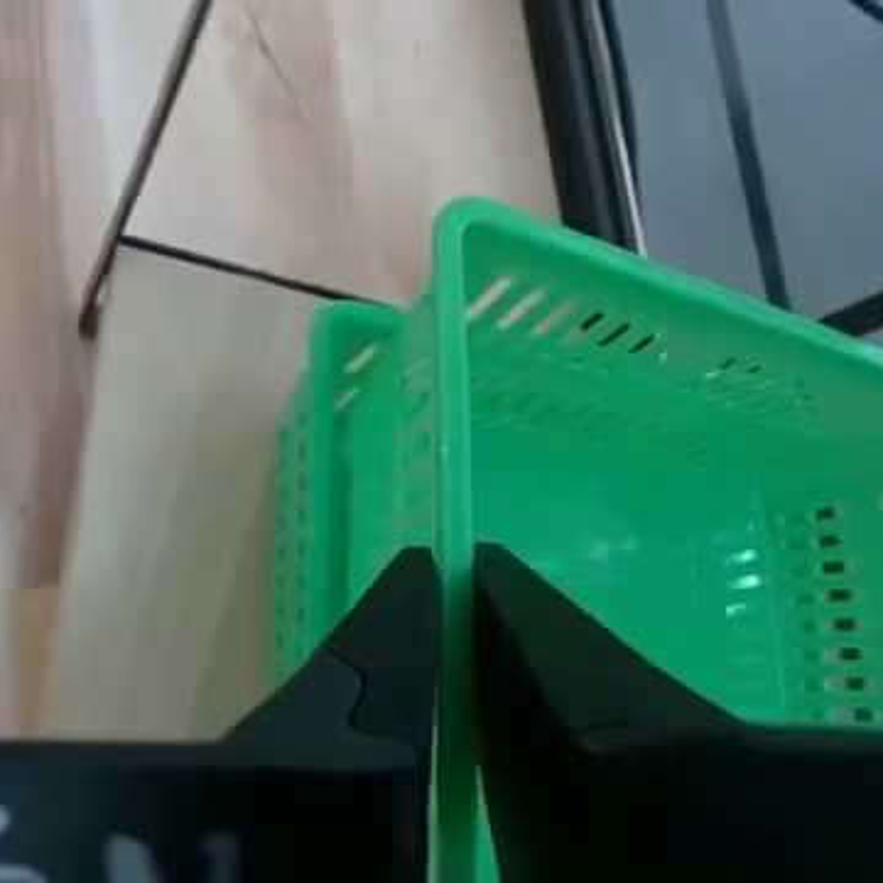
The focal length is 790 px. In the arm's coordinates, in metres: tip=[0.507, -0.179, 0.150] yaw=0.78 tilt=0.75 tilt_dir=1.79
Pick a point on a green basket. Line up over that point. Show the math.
Green basket: pixel (737, 474)
Going straight down, the gripper lands at: (208, 611)
Offset right in the image ≈ 0.146 m
Offset up in the image ≈ 0.043 m
Image right, in the arm's axes = (cos(yaw), sin(yaw)) = (cos(0.78), sin(0.78)) = (0.711, 0.703)
Image up, in the arm's axes = (-sin(yaw), cos(yaw)) = (-0.703, 0.711)
Move = offset right · image right + offset up · image up = 0.146 · (0.711, 0.703) + 0.043 · (-0.703, 0.711) = (0.074, 0.133) m
Target = tip + move = (0.507, -0.179) + (0.074, 0.133) = (0.581, -0.046) m
Distance to move = √(0.074² + 0.133²) = 0.152 m
Lined up already (within 0.02 m)? 0.152 ≥ 0.02, so no
